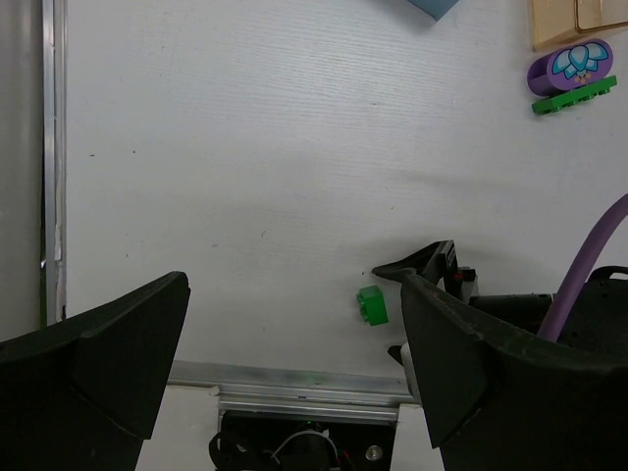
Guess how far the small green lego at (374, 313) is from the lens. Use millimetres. 394 millimetres.
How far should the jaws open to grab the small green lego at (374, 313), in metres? 0.024 metres.
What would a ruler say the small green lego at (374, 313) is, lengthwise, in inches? 1.5 inches.
